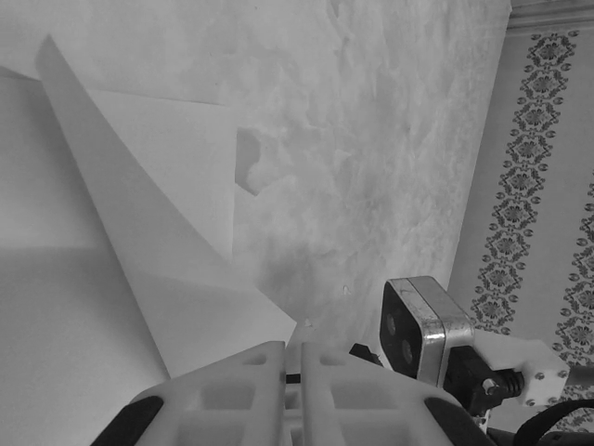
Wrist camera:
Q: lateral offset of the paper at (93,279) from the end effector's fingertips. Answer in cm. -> It comes to 6.3 centimeters to the left.
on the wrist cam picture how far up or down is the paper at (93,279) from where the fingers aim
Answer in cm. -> About 0.7 centimeters up.
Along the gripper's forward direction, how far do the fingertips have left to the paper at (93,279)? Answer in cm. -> Estimated 2.5 centimeters.
